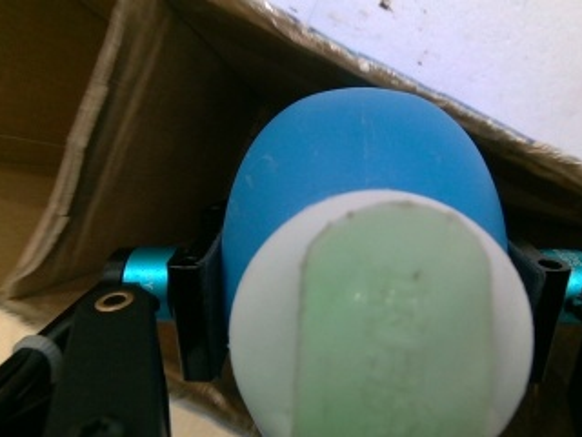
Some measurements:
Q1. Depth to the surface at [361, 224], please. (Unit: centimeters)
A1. 6.1 cm

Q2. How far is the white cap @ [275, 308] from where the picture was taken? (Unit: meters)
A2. 0.064 m

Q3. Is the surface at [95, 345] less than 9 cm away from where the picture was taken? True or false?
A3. true

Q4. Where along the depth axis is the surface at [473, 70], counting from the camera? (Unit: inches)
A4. 9.4 in

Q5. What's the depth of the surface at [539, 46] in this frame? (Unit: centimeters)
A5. 23.1 cm

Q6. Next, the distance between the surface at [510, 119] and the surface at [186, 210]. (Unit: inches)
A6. 7.9 in

